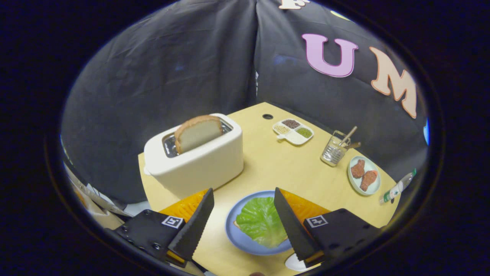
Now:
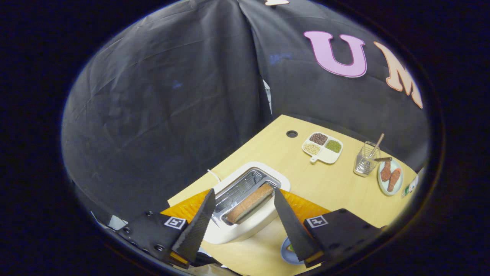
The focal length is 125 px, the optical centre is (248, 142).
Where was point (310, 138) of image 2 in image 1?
[282, 122]
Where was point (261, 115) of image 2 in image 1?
[246, 100]
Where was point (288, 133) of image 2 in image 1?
[264, 115]
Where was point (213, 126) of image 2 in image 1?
[199, 100]
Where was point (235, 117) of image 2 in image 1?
[221, 96]
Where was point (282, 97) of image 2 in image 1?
[268, 85]
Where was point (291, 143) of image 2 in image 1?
[264, 122]
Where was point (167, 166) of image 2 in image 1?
[150, 130]
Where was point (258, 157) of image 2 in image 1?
hidden
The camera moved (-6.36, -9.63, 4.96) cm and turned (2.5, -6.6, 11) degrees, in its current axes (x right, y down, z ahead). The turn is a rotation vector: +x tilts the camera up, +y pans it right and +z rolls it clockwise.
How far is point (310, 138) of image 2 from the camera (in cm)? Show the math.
Match in image 1: (282, 122)
Lens distortion: too large to triangulate
Depth by eye ≈ 47.8 cm
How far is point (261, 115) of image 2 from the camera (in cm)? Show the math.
Match in image 1: (246, 100)
Lens distortion: too large to triangulate
Depth by eye ≈ 78.2 cm
